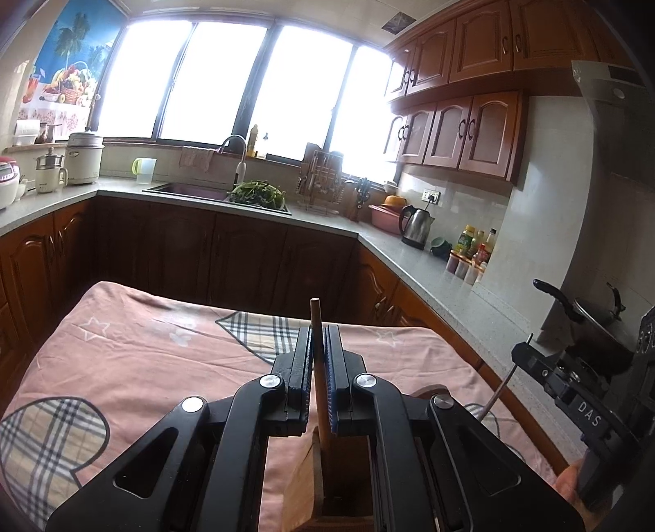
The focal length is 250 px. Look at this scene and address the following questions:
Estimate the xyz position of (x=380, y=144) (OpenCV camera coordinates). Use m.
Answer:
(0.496, -0.947, 1.726)

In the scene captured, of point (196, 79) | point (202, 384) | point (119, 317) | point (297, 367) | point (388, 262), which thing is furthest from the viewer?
point (196, 79)

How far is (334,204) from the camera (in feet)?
5.316

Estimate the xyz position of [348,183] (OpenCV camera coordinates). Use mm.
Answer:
(220, -555, 1578)

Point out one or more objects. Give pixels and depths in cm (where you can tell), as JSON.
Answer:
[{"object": "wooden holder box", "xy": [305, 487]}, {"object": "kettle", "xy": [418, 225], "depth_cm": 135.8}, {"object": "pan", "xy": [594, 323]}, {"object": "sink", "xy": [197, 190]}, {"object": "thin pale utensil", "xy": [497, 394], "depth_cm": 15.6}, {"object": "wooden utensil handle", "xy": [316, 323], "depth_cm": 12.2}]

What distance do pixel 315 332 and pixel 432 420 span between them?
6.9 cm

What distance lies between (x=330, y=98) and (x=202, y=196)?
1.238 metres

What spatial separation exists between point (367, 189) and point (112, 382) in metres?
1.626

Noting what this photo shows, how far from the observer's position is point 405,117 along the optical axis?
1.407 meters

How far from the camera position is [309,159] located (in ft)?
4.782

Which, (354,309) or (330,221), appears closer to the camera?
(354,309)

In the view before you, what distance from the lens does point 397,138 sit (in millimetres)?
1504

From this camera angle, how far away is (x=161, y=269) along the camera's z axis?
115.1cm

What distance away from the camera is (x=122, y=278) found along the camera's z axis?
1.108 meters

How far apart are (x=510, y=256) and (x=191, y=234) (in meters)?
1.377

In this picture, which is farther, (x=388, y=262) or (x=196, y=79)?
(x=196, y=79)

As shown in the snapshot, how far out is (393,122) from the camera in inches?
61.44

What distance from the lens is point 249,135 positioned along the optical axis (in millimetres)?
1490
